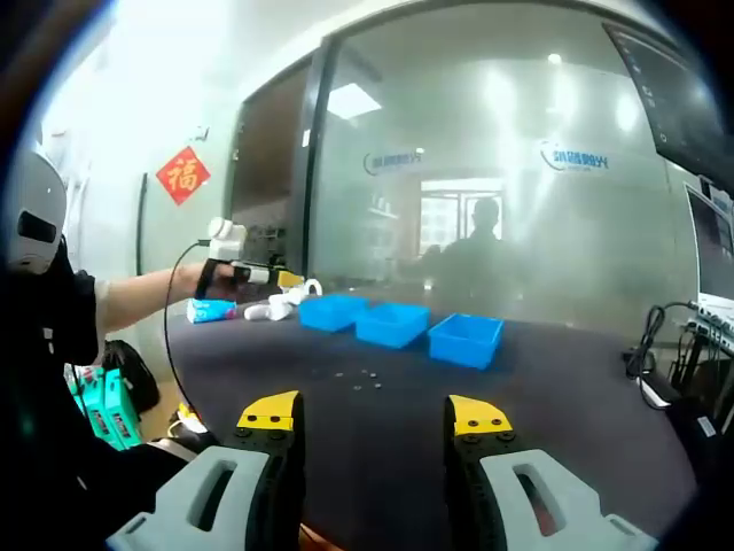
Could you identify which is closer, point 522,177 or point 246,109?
point 522,177

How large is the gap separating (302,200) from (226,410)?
3.087 ft

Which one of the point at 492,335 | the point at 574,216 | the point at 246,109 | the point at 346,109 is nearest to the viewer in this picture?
the point at 492,335

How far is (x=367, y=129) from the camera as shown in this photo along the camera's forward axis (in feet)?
2.760

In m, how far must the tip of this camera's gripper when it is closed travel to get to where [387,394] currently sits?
0.201

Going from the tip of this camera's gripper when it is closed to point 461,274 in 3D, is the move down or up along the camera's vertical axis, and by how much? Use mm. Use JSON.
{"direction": "up", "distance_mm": 84}

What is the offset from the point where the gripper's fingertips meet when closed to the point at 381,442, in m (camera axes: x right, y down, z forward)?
(-0.009, 0.107, 0.084)

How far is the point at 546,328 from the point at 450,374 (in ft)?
1.392

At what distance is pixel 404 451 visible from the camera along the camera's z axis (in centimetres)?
19.7

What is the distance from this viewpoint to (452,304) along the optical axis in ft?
2.514

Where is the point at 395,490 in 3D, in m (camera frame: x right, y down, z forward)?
(0.013, 0.172, 0.148)

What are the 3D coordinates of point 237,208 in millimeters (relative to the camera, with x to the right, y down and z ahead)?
(-1013, -541, 1472)

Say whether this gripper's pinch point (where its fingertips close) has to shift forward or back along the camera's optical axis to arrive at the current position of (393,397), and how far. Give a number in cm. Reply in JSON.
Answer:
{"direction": "forward", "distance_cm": 17.1}

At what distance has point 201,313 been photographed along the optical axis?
51.1 centimetres

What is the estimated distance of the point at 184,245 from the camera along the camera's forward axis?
1.271 m

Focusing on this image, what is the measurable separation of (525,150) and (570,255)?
1.132 ft

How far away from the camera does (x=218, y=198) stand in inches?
55.62

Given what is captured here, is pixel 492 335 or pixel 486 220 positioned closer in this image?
pixel 492 335

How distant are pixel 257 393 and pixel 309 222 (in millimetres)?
875

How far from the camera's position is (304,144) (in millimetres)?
962

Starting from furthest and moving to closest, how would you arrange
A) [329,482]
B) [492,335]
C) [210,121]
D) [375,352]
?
[210,121] > [492,335] > [375,352] > [329,482]

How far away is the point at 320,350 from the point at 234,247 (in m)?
0.245

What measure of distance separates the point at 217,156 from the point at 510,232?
189.4 cm

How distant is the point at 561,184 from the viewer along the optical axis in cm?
53.1

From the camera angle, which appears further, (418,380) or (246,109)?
(246,109)

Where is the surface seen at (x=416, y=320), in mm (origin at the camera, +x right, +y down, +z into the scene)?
(78, 77, 503)

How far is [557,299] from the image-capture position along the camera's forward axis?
0.585 metres
